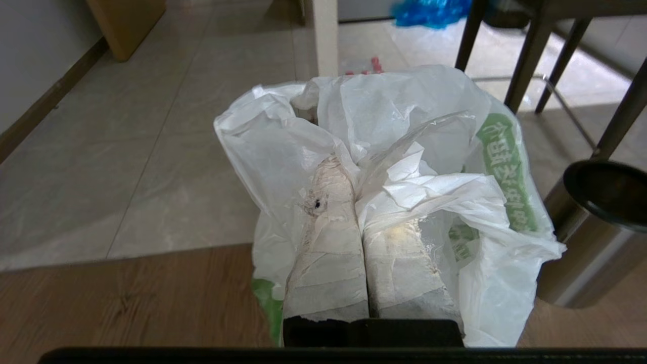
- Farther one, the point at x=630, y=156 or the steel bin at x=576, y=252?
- The point at x=630, y=156.
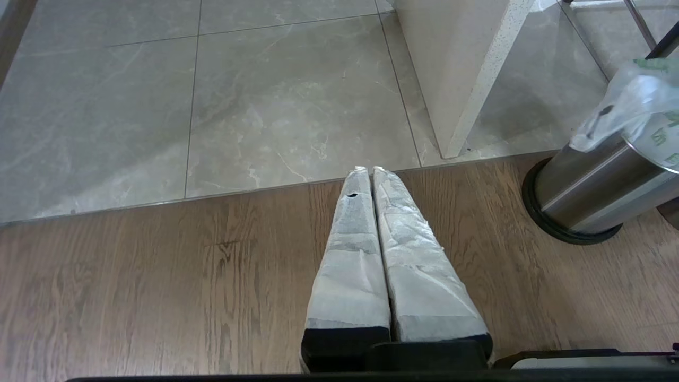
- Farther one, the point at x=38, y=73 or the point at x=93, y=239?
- The point at x=38, y=73.
